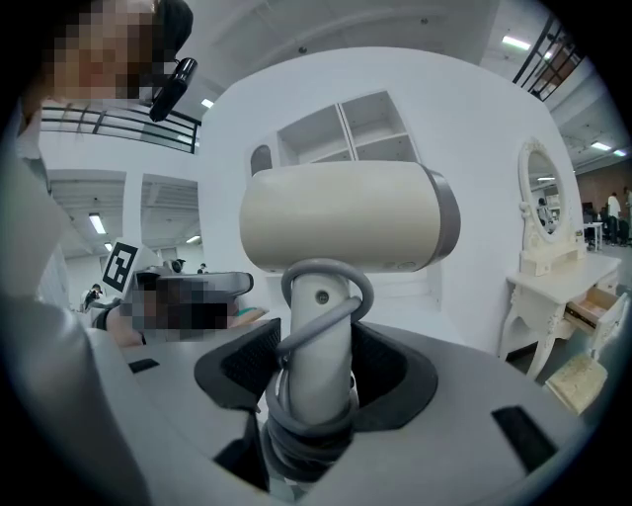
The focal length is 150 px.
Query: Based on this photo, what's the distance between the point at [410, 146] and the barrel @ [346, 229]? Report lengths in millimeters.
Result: 793 mm
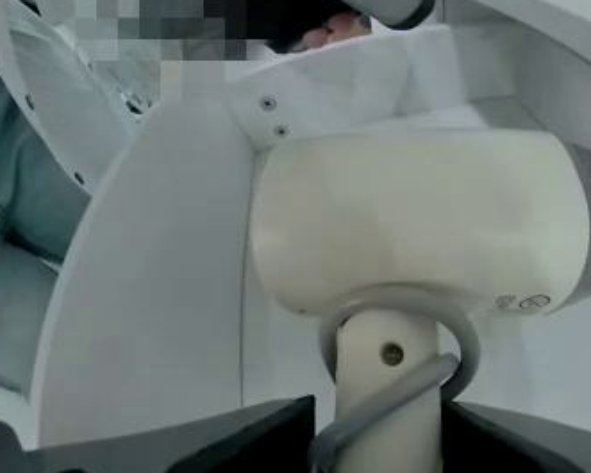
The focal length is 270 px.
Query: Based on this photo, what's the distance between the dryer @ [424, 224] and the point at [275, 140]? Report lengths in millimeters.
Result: 236 mm
